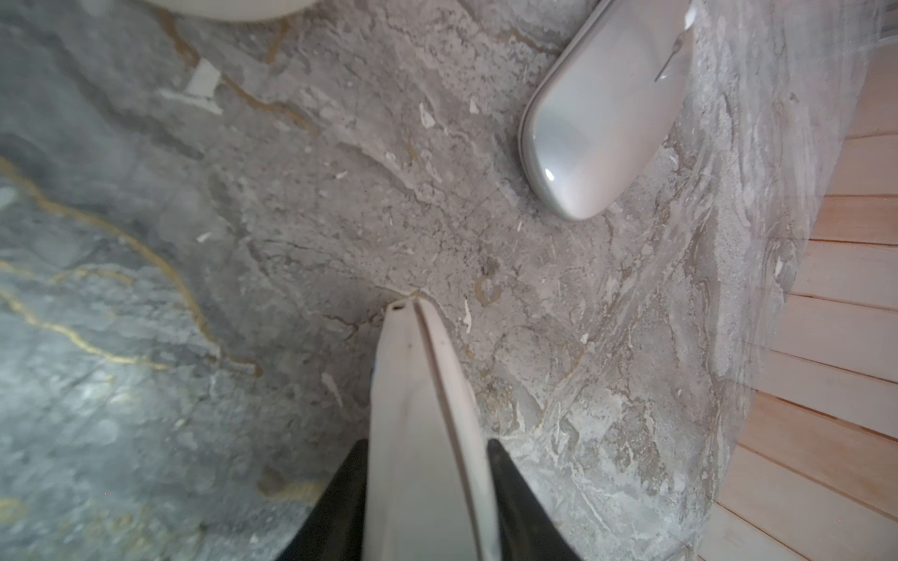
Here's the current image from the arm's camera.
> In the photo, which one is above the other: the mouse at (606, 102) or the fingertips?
the mouse at (606, 102)
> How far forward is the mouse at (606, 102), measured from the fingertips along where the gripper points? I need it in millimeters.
approx. 64 millimeters
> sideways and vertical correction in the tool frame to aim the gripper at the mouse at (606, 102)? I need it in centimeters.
right 6.1 centimeters / up 9.0 centimeters
